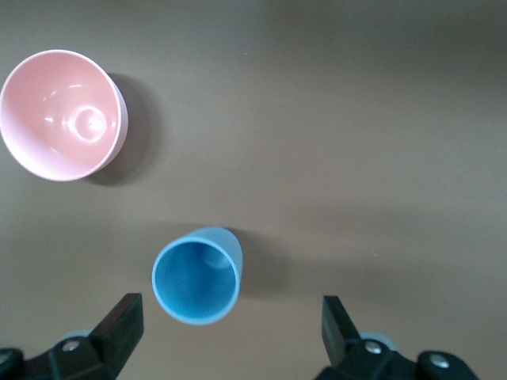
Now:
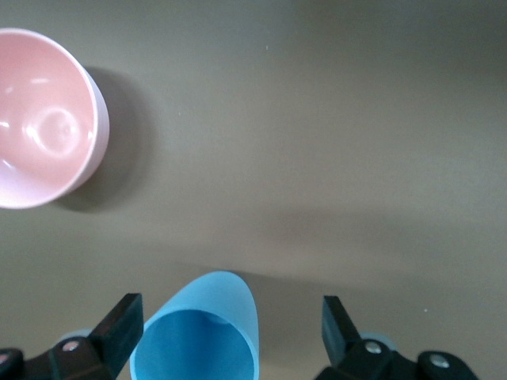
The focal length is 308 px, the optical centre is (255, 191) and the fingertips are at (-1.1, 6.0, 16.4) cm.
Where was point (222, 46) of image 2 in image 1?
[210, 53]
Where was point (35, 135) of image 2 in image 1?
[72, 127]
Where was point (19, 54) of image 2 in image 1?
[60, 67]
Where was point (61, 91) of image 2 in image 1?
[91, 93]
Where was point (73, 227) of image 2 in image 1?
[101, 197]
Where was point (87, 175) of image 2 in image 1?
[112, 157]
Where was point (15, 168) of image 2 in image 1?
[58, 152]
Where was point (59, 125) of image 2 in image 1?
[90, 119]
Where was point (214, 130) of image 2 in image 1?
[207, 119]
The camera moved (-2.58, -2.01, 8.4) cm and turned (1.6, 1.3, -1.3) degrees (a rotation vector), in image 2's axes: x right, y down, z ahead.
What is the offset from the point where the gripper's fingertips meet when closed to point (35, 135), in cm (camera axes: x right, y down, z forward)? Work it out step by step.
Match in image 1: (72, 127)
Lens distortion: small
Corrected for the turn = (72, 127) rotated by (-1.6, -1.3, 1.3) degrees = (65, 131)
Disparity in x = 65 - 35 = 30 px
Pixels from centre = 65 - 255 = -190 px
Depth = (focal length × move right - pixels from centre × move ahead) / disparity = (308 × (-2.58) - (-190) × 8.4) / 30 = (-794.64 - (-1596)) / 30 = 801.36 / 30 = 26.7 cm
Right of the camera ≈ -19.3 cm
Down from the camera ≈ -4.9 cm
Offset = (right, down, depth) - fingertips = (-19.3, -4.9, 26.7) - (-1.1, 6.0, 16.4) = (-18.2, -10.9, 10.3) cm
Between the fingers? no
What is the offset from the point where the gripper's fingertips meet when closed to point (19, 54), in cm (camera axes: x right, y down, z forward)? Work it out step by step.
Match in image 1: (60, 67)
Lens distortion: small
Corrected for the turn = (60, 67) rotated by (-1.6, -1.3, 1.3) degrees = (55, 71)
Disparity in x = 55 - 19 = 36 px
Pixels from centre = 55 - 255 = -200 px
Depth = (focal length × move right - pixels from centre × move ahead) / disparity = (308 × (-2.58) - (-200) × 8.4) / 36 = (-794.64 - (-1680)) / 36 = 885.36 / 36 = 24.6 cm
Right of the camera ≈ -19.1 cm
Down from the camera ≈ -11.1 cm
Offset = (right, down, depth) - fingertips = (-19.1, -11.1, 24.6) - (-1.1, 6.0, 16.4) = (-18.0, -17.1, 8.2) cm
Between the fingers? no
